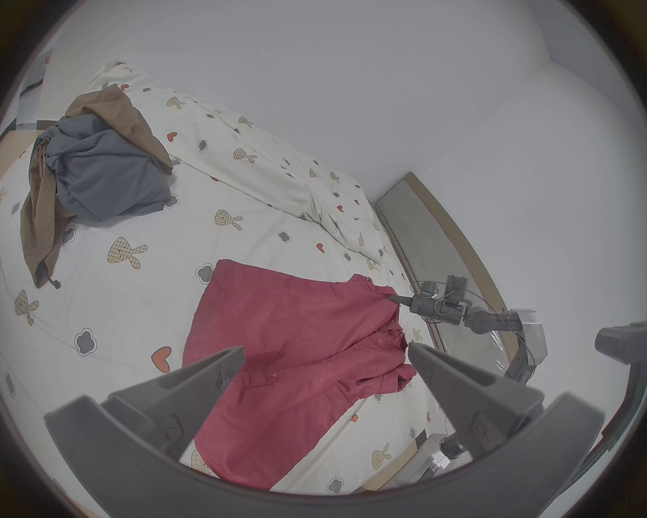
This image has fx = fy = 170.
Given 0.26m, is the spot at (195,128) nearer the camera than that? no
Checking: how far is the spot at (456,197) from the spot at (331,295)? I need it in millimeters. approx. 1208mm
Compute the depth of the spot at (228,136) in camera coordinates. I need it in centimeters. approx. 51.5cm
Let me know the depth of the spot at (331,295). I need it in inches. approx. 17.6in
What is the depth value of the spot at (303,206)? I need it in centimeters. approx. 63.7cm
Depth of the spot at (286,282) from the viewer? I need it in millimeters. approx. 407mm
